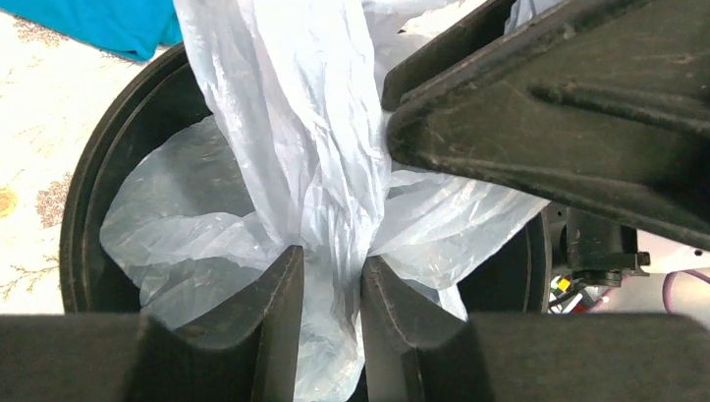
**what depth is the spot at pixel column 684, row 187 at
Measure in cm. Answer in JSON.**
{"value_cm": 10}

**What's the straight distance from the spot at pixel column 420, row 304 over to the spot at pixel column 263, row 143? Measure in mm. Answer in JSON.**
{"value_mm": 69}

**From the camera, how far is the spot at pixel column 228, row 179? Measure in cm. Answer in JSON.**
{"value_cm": 22}

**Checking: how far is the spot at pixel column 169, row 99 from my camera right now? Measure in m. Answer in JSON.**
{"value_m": 0.20}

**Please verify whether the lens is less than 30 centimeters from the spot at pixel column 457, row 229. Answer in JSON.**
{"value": true}

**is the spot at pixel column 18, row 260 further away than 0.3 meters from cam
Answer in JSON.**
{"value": true}

